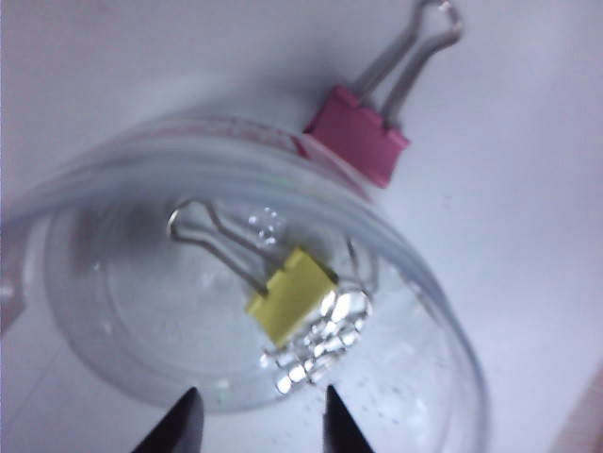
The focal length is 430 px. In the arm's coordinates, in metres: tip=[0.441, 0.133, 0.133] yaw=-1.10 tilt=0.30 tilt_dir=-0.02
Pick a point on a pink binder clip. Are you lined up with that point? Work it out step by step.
Pink binder clip: at (365, 137)
Going straight down, the gripper lands at: (262, 317)
Gap right in the image ≈ 0.028 m
Gap up in the image ≈ 0.053 m
Image right, in the arm's axes = (cos(yaw), sin(yaw)) = (cos(-1.10), sin(-1.10)) = (0.454, -0.891)
Image up, in the arm's axes = (-sin(yaw), cos(yaw)) = (0.891, 0.454)
Move = gap right * image right + gap up * image up = 0.028 * (0.454, -0.891) + 0.053 * (0.891, 0.454) = (0.060, -0.001) m
Goal = tip + move = (0.441, 0.133) + (0.060, -0.001) = (0.501, 0.132) m
Length of the move = sqrt(0.060^2 + (-0.001)^2) = 0.060 m
Lined up (within 0.02 m)? 0.060 >= 0.02, so no
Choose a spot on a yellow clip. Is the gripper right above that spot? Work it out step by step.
Yellow clip: at (298, 287)
Going straight down, the gripper lands at: (262, 317)
Gap right in the image ≈ 0.010 m
Gap up in the image ≈ 0.009 m
Image right, in the arm's axes = (cos(yaw), sin(yaw)) = (cos(-1.10), sin(-1.10)) = (0.454, -0.891)
Image up, in the arm's axes = (-sin(yaw), cos(yaw)) = (0.891, 0.454)
Move = gap right * image right + gap up * image up = 0.010 * (0.454, -0.891) + 0.009 * (0.891, 0.454) = (0.013, -0.005) m
Goal = tip + move = (0.441, 0.133) + (0.013, -0.005) = (0.454, 0.128) m
Length of the move = sqrt(0.013^2 + (-0.005)^2) = 0.014 m
Lined up (within 0.02 m)? 0.014 < 0.02, so yes
